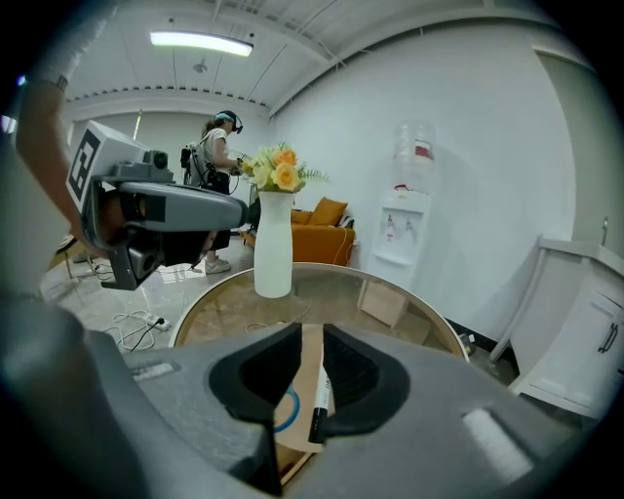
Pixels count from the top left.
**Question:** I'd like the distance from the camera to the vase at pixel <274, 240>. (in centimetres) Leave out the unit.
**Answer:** 30.2

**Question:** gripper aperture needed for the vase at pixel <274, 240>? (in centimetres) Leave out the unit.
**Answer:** 8.1

